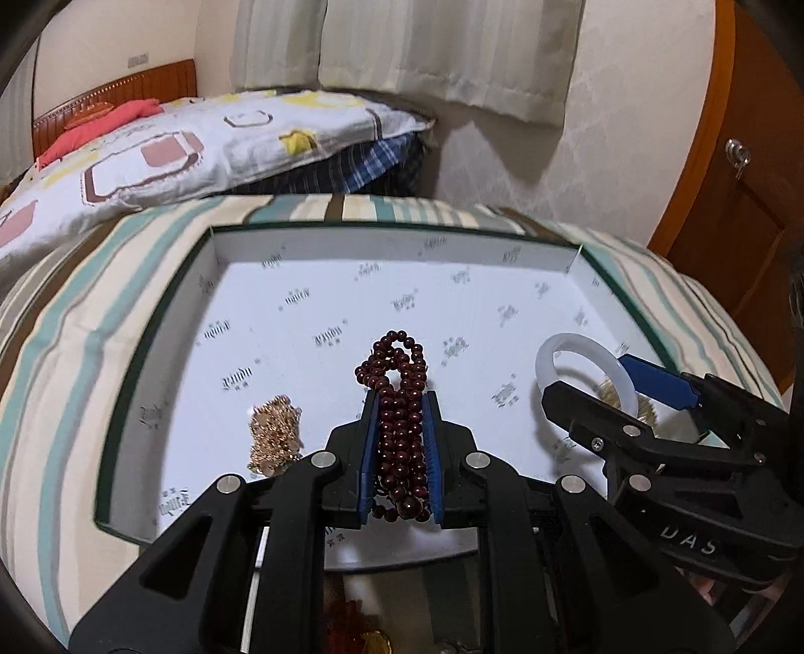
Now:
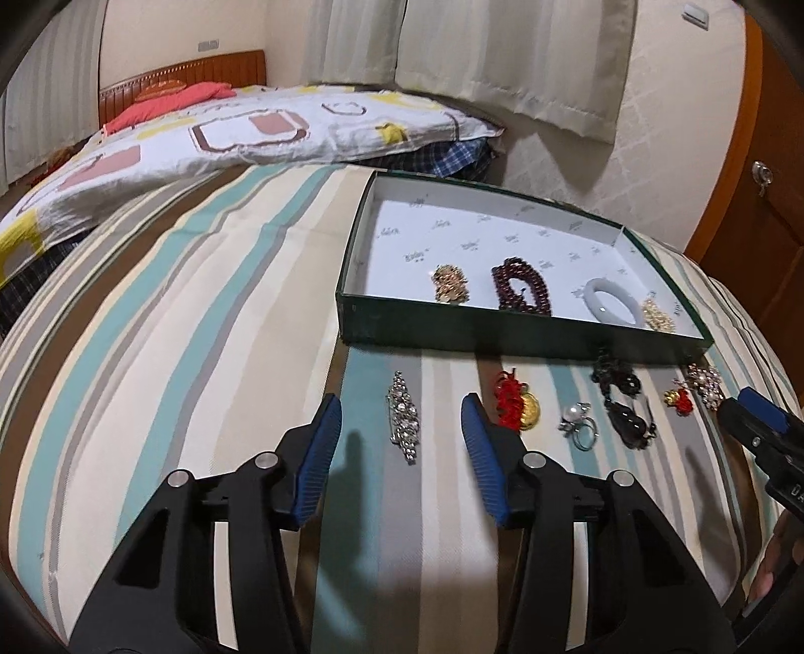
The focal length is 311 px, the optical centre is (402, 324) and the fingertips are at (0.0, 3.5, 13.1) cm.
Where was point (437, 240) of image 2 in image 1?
[281, 333]
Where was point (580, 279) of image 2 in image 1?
[515, 359]
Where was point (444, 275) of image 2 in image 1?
[264, 422]
